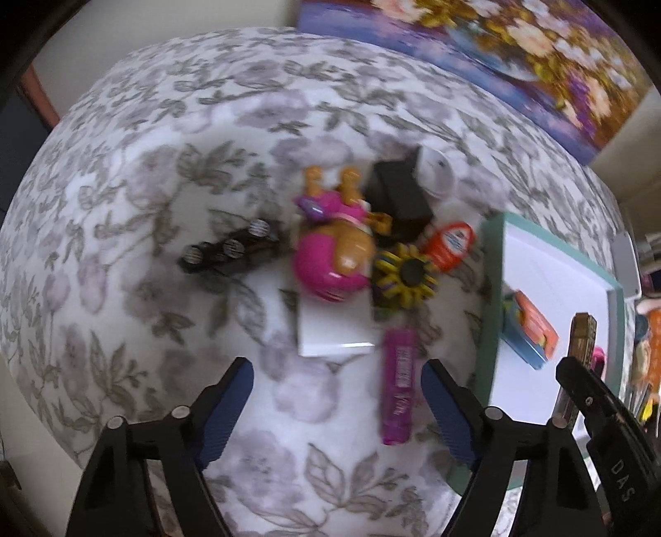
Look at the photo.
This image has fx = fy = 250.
Estimate the distance between the camera and the surface at (275, 418). Tell me briefly.
149 mm or so.
Compute the depth of the flowered bed cover at (136, 198) in camera coordinates. Answer in a sentence.
I'd estimate 168 mm.
The surface at (444, 404) and the purple tube at (398, 384): which of them is farther from the lens? Answer in a sentence.
The more distant is the purple tube at (398, 384).
depth of the surface at (373, 76)
Tell me briefly.
Around 227 mm.
What distance separates the purple tube at (398, 384) from the flowered bed cover at (136, 198)? Tell me briefly.
Best guess: 266 mm.
From where this photo was taken, how far away is the surface at (262, 217)? Tell me briefly.
Depth: 177 mm.
For this image, determine the depth of the surface at (400, 418). Tell me briefly.
148 mm from the camera.
